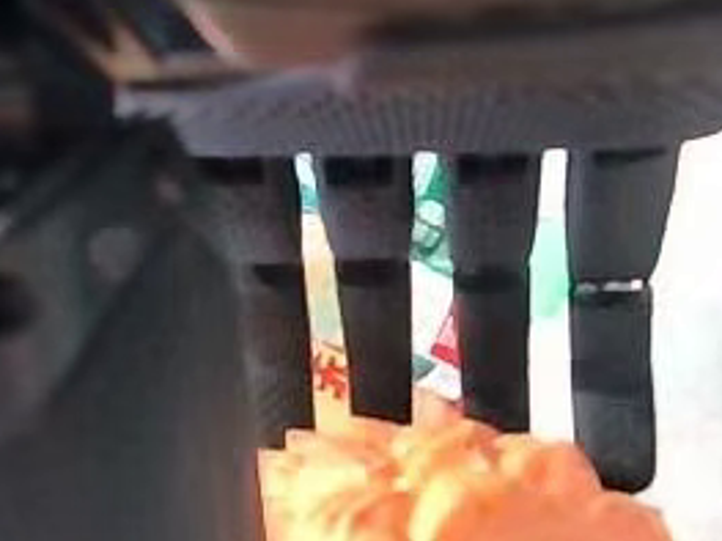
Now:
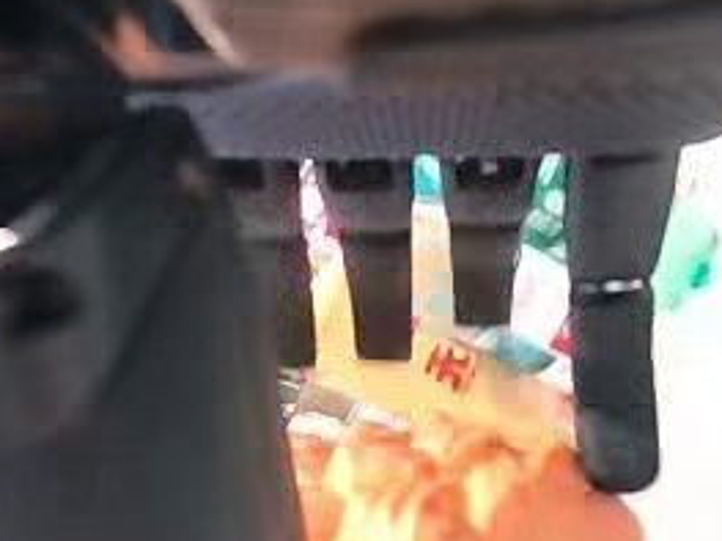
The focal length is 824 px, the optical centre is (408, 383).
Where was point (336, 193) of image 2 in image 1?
on the gripper
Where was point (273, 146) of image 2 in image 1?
on the gripper
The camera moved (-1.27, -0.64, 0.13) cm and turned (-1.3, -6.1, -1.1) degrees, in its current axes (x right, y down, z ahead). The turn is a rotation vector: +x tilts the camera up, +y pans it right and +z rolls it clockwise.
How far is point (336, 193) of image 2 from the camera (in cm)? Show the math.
In image 1: it moves with the camera, so can't triangulate
Depth by eye ≈ 13.5 cm
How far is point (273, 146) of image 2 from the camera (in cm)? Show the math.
In image 1: it moves with the camera, so can't triangulate
Depth by eye ≈ 7.3 cm
